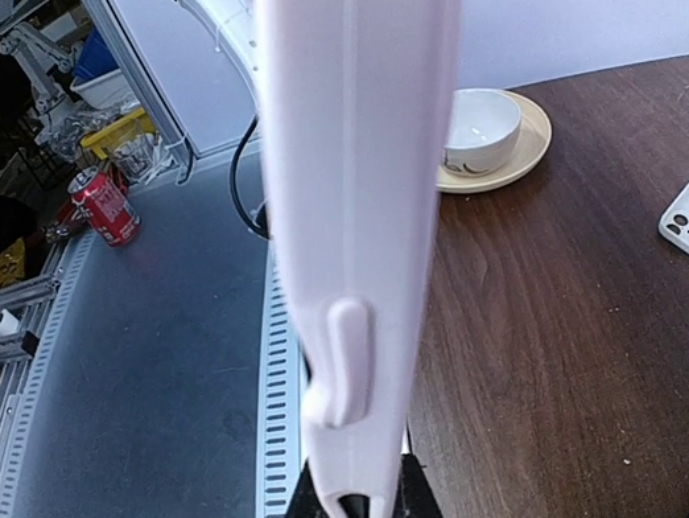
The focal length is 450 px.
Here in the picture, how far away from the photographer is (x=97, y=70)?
29.15 inches

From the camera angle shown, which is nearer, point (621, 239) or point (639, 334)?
point (639, 334)

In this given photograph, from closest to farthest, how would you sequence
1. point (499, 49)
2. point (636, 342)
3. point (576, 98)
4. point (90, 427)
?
point (636, 342)
point (90, 427)
point (576, 98)
point (499, 49)

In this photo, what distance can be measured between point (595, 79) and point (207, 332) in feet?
2.017

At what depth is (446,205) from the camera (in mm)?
472

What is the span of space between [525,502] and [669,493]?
108mm

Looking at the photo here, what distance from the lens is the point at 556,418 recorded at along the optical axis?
0.297 meters

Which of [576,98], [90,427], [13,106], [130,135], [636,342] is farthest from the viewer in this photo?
[13,106]

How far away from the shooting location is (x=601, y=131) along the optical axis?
472 millimetres

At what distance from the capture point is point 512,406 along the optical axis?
31.6 cm

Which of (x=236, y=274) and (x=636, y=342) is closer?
(x=636, y=342)

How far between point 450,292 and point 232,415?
8.97 inches

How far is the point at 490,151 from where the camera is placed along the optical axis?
0.423 meters

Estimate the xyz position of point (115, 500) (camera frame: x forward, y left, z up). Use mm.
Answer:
(352, 222, -234)

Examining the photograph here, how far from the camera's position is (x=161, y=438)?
15.22 inches

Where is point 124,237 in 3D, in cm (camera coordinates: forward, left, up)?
(59.8, 31.9, 2.9)

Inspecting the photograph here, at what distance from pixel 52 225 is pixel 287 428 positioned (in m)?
0.644

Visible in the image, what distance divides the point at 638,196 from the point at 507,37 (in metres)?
0.331

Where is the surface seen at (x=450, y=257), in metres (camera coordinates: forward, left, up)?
(0.427, -0.103, 0.002)

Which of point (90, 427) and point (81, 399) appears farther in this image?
point (81, 399)

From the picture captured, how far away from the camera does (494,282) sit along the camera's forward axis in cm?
39.3

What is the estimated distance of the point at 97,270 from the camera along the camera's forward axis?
0.598 meters

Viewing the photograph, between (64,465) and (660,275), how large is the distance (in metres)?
0.633
